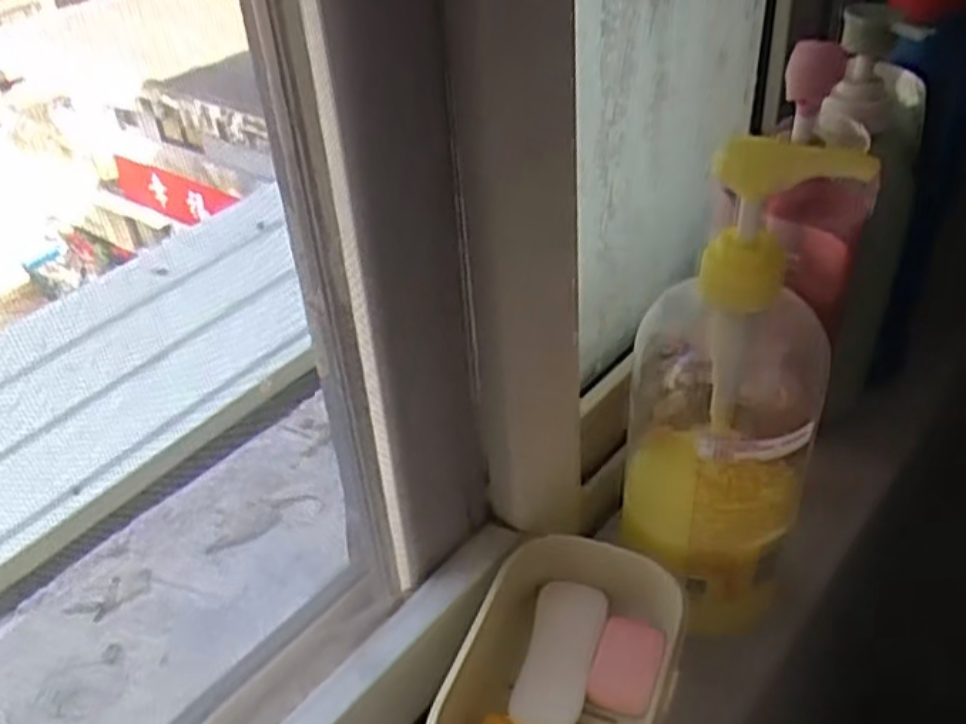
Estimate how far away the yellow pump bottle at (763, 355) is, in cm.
42.6
